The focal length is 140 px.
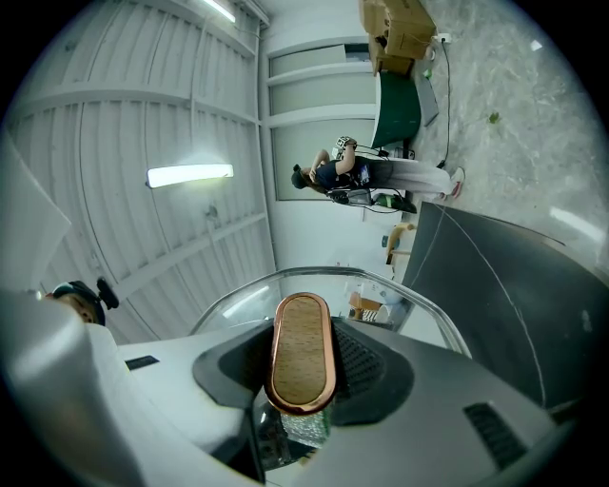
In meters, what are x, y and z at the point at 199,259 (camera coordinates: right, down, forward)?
(-1.522, 0.135, 1.796)

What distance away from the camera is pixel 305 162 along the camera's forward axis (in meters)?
2.54

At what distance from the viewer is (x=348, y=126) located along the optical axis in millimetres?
2030

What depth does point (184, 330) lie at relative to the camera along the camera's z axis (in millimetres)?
1509

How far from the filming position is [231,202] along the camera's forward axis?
2288 millimetres

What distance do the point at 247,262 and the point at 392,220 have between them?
2.79 meters

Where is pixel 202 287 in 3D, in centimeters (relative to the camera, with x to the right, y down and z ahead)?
(-154.8, 57.1, 185.8)

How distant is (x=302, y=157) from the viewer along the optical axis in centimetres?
251.9

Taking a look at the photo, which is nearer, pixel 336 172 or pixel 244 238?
pixel 336 172

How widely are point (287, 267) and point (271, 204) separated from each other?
5.284 feet

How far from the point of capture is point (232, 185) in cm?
223.5

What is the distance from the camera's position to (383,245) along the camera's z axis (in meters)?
2.48

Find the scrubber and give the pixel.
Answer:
(305, 431)

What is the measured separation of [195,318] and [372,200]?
106.85 inches

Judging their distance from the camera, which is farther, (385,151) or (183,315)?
(385,151)

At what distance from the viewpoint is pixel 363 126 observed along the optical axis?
1.96 meters

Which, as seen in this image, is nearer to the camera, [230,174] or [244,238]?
[230,174]

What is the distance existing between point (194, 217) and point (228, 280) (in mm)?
1245
